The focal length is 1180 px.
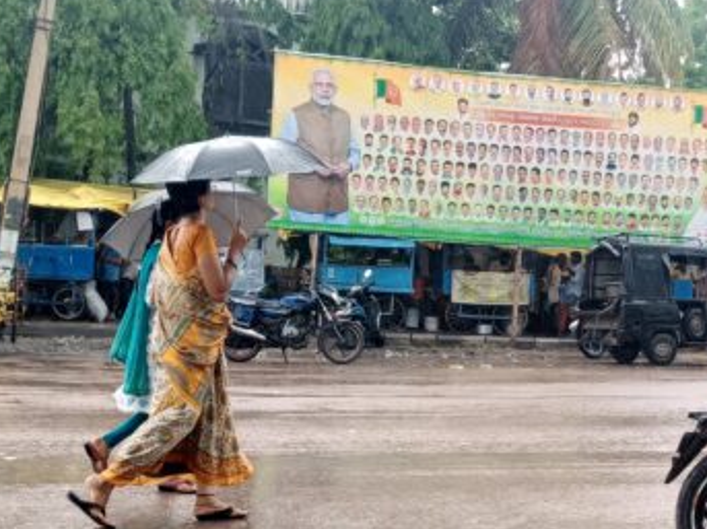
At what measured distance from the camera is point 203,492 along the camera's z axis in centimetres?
578

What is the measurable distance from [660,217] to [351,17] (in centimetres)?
691

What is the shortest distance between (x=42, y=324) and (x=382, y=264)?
5830 millimetres

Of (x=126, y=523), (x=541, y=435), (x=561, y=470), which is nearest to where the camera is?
(x=126, y=523)

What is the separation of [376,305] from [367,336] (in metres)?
0.78

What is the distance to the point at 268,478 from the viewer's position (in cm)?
689

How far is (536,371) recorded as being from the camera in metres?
15.8

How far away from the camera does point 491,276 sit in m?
21.1

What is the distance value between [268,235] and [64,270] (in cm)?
406

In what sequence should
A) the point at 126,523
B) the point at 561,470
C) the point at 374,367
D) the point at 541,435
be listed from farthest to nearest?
the point at 374,367
the point at 541,435
the point at 561,470
the point at 126,523

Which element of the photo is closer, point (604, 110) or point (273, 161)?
point (273, 161)

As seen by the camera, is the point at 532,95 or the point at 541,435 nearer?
the point at 541,435

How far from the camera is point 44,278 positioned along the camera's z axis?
20.7 meters

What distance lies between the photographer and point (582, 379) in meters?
14.5

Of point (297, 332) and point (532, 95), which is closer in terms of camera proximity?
point (297, 332)

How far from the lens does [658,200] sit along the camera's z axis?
2152cm

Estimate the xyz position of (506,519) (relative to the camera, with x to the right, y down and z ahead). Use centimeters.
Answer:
(78, 130, 595)

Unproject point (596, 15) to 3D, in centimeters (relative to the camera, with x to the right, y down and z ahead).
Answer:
(457, -468, 2185)

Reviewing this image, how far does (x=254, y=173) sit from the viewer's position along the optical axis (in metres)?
5.75

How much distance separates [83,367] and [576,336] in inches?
372

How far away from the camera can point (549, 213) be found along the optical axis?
68.9 ft

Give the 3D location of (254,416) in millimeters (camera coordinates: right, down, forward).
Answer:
(-802, 1248, 9675)

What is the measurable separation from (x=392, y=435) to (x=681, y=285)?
11.9m
